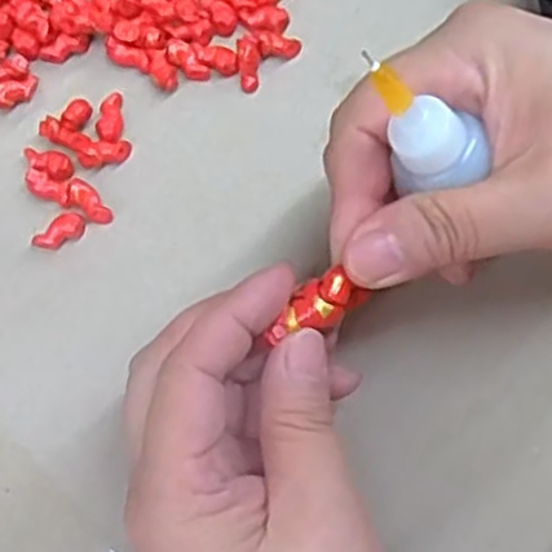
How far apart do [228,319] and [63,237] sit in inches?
3.51

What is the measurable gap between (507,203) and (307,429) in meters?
0.07

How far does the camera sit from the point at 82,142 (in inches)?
11.66

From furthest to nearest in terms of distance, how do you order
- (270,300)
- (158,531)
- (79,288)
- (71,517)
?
(79,288)
(71,517)
(270,300)
(158,531)

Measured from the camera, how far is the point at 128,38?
0.31 m

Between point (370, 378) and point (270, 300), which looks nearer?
point (270, 300)

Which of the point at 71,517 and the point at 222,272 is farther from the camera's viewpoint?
the point at 222,272

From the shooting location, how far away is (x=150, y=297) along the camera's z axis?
0.28 metres

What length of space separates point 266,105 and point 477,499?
6.09 inches

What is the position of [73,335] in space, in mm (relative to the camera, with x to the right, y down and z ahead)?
(-68, 20, 277)

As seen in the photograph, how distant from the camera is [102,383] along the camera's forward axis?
27.3cm

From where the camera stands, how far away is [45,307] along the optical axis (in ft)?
0.92

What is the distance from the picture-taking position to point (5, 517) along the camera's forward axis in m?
0.26

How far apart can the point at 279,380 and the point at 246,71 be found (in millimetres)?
132

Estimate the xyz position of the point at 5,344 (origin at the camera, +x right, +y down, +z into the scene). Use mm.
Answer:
(-90, 23, 275)

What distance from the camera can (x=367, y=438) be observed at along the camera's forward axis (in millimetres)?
275

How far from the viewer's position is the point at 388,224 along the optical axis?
0.23 meters

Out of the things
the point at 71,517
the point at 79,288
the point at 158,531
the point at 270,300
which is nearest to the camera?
the point at 158,531

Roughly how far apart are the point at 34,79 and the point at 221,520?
18.2 cm

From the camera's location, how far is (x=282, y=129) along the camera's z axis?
0.31 meters

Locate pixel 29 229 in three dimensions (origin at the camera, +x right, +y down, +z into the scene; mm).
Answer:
(-86, -16, 290)

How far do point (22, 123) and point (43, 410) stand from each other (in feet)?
0.34

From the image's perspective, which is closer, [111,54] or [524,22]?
[524,22]
